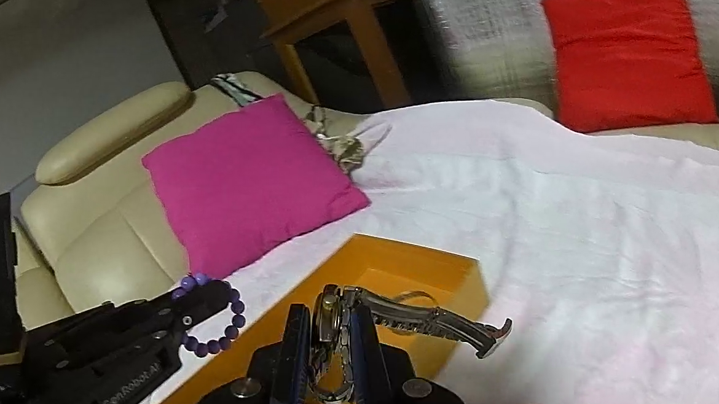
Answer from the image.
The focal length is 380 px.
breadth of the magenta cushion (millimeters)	363
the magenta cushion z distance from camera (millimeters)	753
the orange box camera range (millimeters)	495
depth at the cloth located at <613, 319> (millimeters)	262
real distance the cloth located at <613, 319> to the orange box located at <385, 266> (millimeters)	299
